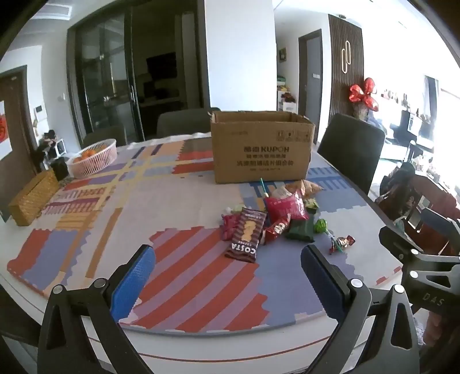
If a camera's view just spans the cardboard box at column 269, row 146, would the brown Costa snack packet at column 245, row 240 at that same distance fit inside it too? yes
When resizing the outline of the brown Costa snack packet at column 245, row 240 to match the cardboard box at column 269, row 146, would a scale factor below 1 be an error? yes
